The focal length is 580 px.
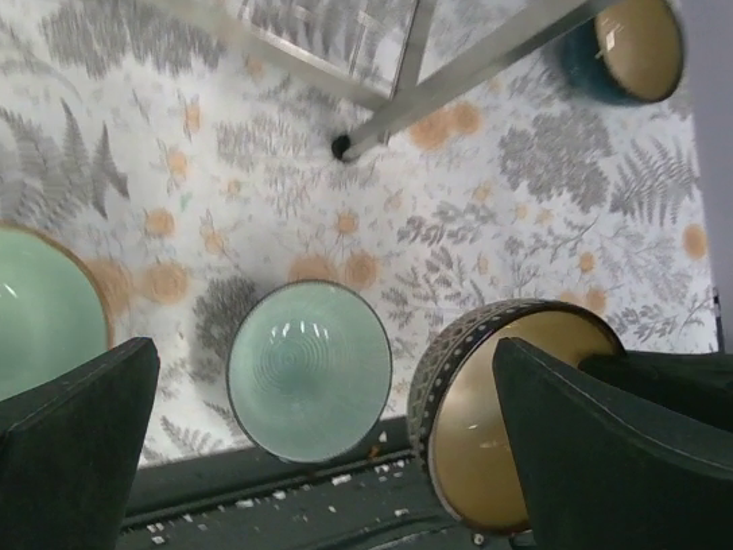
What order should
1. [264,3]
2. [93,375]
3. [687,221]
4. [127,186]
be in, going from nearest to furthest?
[93,375] < [127,186] < [264,3] < [687,221]

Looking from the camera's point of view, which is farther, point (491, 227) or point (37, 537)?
point (491, 227)

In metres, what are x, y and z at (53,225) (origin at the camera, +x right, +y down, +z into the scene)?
(-0.192, -0.030, 0.343)

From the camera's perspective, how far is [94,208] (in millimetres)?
356

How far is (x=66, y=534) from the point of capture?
95mm

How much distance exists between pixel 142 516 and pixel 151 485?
1.9cm

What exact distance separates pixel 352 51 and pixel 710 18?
1.653ft

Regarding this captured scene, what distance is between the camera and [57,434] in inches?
3.61

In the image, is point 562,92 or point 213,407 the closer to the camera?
point 213,407

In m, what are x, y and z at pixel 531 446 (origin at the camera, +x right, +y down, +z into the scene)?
(0.035, 0.036, 0.124)

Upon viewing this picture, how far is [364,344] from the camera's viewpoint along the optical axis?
15.41 inches

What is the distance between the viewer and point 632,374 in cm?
26.7

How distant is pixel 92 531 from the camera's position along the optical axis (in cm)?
10.5

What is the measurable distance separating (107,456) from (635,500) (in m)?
0.094

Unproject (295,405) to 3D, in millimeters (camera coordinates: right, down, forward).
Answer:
(-48, 87, 385)

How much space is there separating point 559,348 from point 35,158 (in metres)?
0.316

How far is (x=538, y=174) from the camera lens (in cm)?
54.7

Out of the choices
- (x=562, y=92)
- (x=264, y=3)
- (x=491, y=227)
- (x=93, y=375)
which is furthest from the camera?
(x=562, y=92)

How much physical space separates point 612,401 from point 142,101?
0.360 meters

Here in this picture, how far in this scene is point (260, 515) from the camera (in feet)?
1.293

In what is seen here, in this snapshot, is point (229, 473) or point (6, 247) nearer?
point (6, 247)

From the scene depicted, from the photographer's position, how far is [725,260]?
0.685 m

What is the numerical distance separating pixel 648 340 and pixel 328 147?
394 mm
